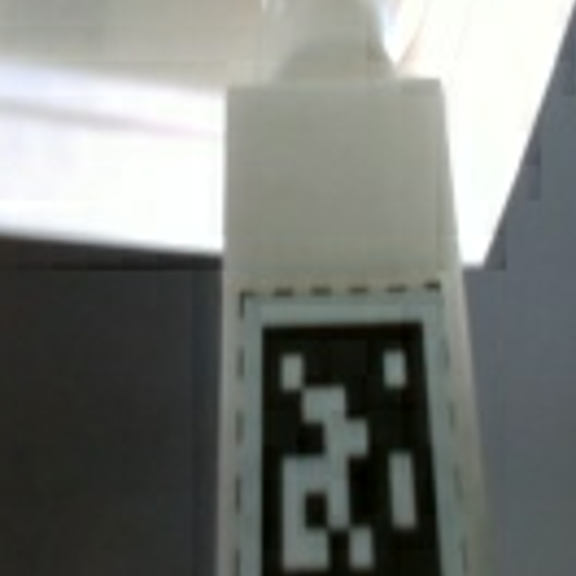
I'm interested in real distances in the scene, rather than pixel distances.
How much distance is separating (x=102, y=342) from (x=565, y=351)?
0.16 m

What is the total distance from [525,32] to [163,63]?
0.249ft

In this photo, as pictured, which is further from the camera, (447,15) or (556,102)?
(556,102)

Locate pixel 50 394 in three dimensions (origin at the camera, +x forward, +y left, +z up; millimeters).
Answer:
(233, 80, -20)

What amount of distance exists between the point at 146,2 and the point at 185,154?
2.1 centimetres

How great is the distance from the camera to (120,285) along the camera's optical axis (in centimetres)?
21.3

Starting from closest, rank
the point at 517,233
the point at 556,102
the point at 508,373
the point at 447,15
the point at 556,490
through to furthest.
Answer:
1. the point at 447,15
2. the point at 556,102
3. the point at 517,233
4. the point at 508,373
5. the point at 556,490

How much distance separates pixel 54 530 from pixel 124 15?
0.527ft

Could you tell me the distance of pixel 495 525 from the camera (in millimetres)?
296

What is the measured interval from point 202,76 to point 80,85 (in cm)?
2.5

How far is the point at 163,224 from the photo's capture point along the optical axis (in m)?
0.16

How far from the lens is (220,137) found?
15.1 centimetres

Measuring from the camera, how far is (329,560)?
0.233 ft

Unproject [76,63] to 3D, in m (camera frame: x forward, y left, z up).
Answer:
(0.142, 0.043, 0.026)

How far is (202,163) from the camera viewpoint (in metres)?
0.15

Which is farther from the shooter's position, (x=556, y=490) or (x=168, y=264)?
(x=556, y=490)

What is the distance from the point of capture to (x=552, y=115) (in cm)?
19.3

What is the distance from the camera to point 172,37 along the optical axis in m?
0.15

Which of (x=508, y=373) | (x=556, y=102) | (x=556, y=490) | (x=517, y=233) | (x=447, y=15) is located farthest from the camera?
(x=556, y=490)

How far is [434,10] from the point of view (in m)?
0.14

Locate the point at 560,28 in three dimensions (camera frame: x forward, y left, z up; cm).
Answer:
(14.4, -5.7, 3.1)

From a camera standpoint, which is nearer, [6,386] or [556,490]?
[6,386]

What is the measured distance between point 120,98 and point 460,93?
7.3cm
